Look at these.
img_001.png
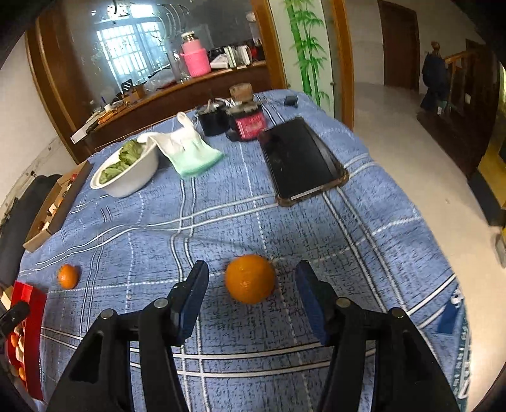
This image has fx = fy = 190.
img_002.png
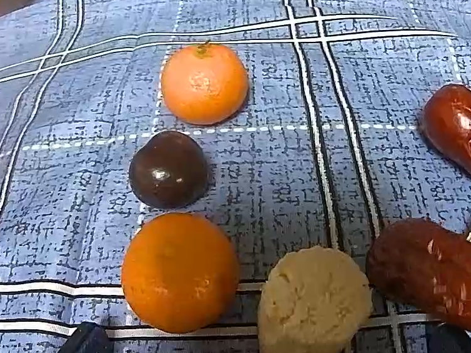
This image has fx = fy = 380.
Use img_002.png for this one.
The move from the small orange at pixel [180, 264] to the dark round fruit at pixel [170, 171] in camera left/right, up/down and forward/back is 0.010 metres to the left, 0.027 metres up and 0.028 metres forward.
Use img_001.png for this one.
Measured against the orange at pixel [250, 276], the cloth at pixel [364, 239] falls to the right in the image.
